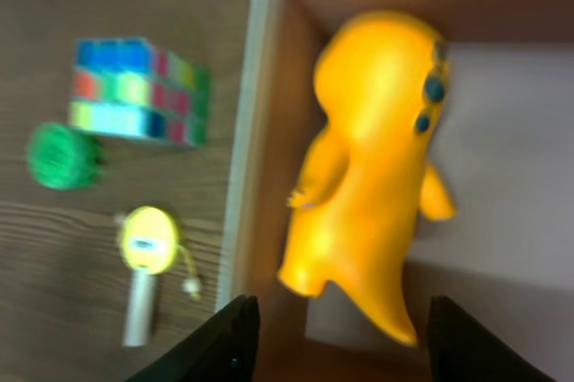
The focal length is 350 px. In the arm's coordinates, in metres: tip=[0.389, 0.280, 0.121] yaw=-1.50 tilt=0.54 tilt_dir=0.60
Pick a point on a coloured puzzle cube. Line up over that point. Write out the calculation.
Coloured puzzle cube: pixel (140, 97)
Spot straight below the gripper: (379, 270)
Gap right in the picture ~ -0.141 m
Gap up in the picture ~ 0.093 m
Picture right, in the arm's axes = (cos(yaw), sin(yaw)) = (cos(-1.50), sin(-1.50)) = (0.071, -0.997)
Picture up, in the arm's axes = (-sin(yaw), cos(yaw)) = (0.997, 0.071)
Move = gap right * picture right + gap up * picture up = -0.141 * (0.071, -0.997) + 0.093 * (0.997, 0.071) = (0.083, 0.147) m
New position = tip + move = (0.389, 0.280) + (0.083, 0.147) = (0.472, 0.427) m
Distance to move = sqrt(0.083**2 + 0.147**2) = 0.169 m
Lined up before moving (within 0.02 m)? 0.169 >= 0.02, so no
